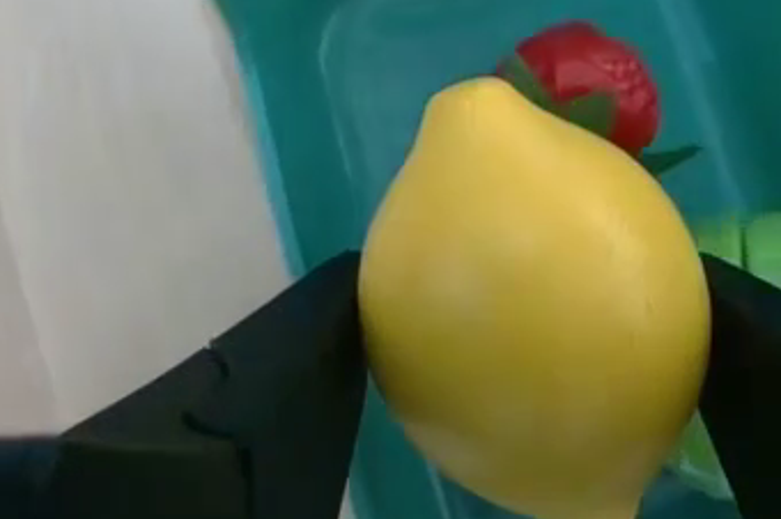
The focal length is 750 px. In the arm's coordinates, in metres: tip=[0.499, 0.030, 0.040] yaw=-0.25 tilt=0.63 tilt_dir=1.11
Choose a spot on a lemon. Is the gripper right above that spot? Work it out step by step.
Lemon: pixel (534, 306)
Spot straight below the gripper: (534, 293)
Offset right in the picture ≈ -0.006 m
Offset up in the picture ≈ -0.004 m
Picture right, in the arm's axes = (cos(yaw), sin(yaw)) = (cos(-0.25), sin(-0.25)) = (0.969, -0.247)
Picture up, in the arm's axes = (-sin(yaw), cos(yaw)) = (0.247, 0.969)
Move = offset right · picture right + offset up · picture up = -0.006 · (0.969, -0.247) + (-0.004) · (0.247, 0.969) = (-0.007, -0.002) m
New position = tip + move = (0.499, 0.030) + (-0.007, -0.002) = (0.492, 0.028) m
Distance to move = √((-0.007)² + (-0.002)²) = 0.007 m
Lined up (within 0.02 m)? 0.007 < 0.02, so yes
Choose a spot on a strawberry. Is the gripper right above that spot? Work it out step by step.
Strawberry: pixel (586, 88)
Spot straight below the gripper: (534, 293)
Offset right in the picture ≈ 0.013 m
Offset up in the picture ≈ 0.035 m
Picture right, in the arm's axes = (cos(yaw), sin(yaw)) = (cos(-0.25), sin(-0.25)) = (0.969, -0.247)
Picture up, in the arm's axes = (-sin(yaw), cos(yaw)) = (0.247, 0.969)
Move = offset right · picture right + offset up · picture up = 0.013 · (0.969, -0.247) + 0.035 · (0.247, 0.969) = (0.021, 0.031) m
New position = tip + move = (0.499, 0.030) + (0.021, 0.031) = (0.520, 0.061) m
Distance to move = √(0.021² + 0.031²) = 0.037 m
Lined up (within 0.02 m)? 0.037 ≥ 0.02, so no
